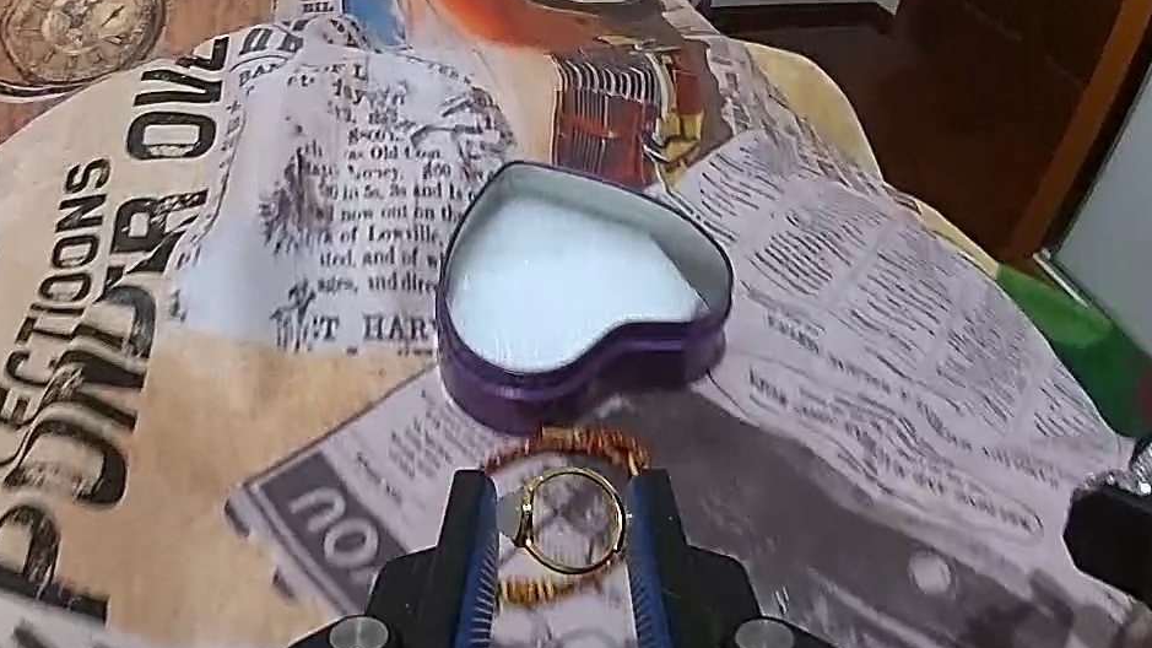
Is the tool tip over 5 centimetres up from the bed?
yep
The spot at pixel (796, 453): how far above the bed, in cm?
Its height is 0.0 centimetres.
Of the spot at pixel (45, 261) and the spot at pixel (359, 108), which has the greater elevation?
It's the spot at pixel (359, 108).
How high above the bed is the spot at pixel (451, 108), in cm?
It's 2.0 centimetres up.
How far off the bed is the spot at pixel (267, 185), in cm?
It's 2.1 centimetres up.
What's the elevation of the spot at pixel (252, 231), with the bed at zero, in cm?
It's 1.6 centimetres up.
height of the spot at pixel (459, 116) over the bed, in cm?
Its height is 1.9 centimetres.
